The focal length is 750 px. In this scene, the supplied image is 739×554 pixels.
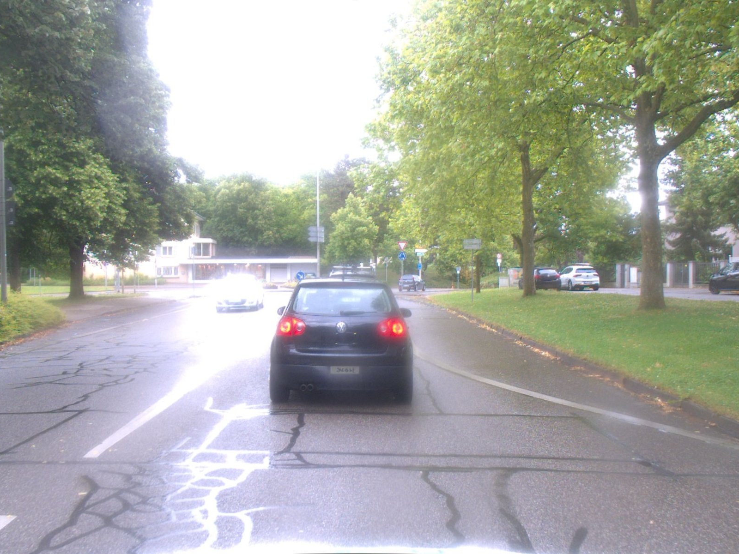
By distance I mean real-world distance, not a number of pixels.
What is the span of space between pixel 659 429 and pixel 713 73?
3713mm

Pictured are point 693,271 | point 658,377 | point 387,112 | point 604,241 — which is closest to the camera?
point 658,377

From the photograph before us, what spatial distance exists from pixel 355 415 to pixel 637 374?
5074mm

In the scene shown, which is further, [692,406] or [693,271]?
[693,271]

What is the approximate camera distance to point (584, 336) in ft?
54.5

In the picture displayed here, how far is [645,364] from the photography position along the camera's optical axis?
11709 millimetres

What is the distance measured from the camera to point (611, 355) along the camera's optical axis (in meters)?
13.1

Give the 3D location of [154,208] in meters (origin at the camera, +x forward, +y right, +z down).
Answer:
(40.57, -11.77, -3.58)

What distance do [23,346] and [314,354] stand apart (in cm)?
1211

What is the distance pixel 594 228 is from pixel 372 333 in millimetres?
53937

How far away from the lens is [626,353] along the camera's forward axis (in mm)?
13313

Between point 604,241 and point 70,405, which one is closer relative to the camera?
point 70,405

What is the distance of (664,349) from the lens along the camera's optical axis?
13.6 metres

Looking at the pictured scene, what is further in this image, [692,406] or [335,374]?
[692,406]

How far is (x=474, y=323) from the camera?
84.1 ft

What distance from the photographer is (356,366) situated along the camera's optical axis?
8351mm

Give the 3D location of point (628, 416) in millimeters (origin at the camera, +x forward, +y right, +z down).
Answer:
(8611, 2965, 1524)

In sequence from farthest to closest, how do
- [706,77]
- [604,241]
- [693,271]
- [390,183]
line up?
[604,241]
[693,271]
[390,183]
[706,77]

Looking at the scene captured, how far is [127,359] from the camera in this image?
1406 centimetres

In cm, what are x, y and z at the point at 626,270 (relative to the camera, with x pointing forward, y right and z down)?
(5670, 1937, -48)

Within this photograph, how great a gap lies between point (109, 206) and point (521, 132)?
60.6 feet

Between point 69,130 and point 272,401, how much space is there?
8.06 m

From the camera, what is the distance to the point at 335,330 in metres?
8.38
